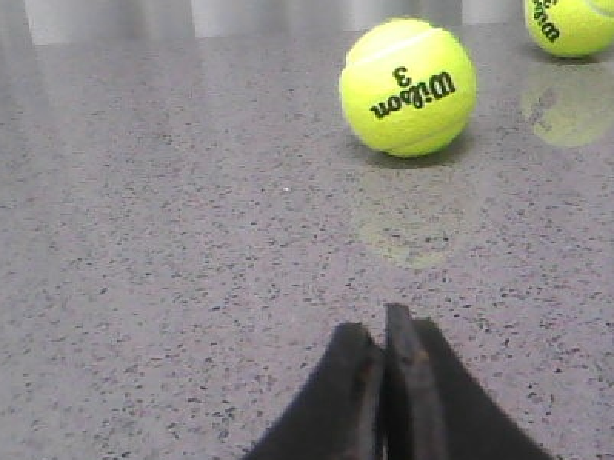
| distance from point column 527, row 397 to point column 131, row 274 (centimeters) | 15.7 |
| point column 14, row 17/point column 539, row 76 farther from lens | point column 14, row 17 |
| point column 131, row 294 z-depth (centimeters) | 28.3 |
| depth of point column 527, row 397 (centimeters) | 21.2 |
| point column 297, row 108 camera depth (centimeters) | 45.1 |
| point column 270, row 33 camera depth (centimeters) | 62.7 |
